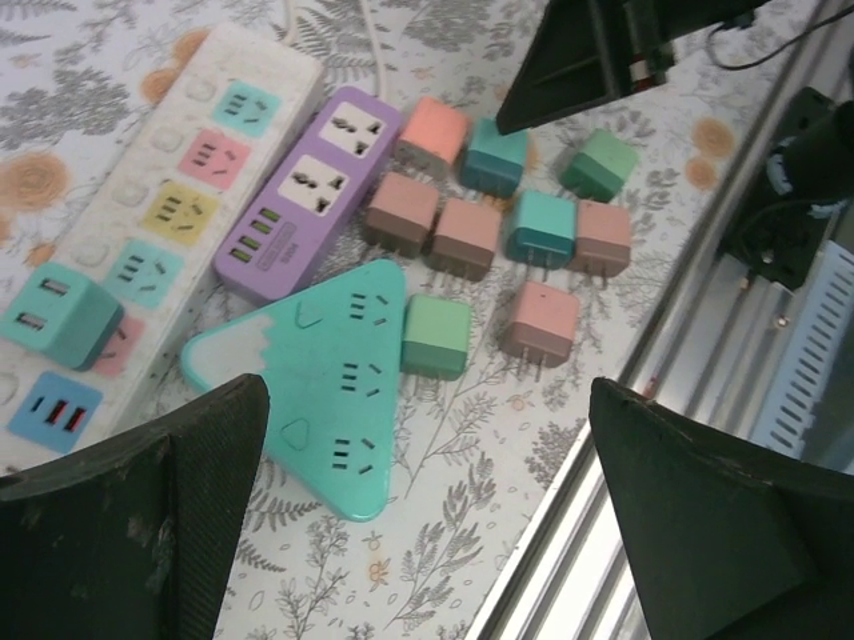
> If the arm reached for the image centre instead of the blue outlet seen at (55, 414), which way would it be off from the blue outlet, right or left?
right
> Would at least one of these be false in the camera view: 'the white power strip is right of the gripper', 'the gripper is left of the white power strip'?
yes
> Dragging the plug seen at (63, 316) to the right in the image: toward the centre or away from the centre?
toward the centre
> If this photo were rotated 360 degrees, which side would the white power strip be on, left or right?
left
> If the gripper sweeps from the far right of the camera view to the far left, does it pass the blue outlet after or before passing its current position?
after
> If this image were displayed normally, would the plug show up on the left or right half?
left
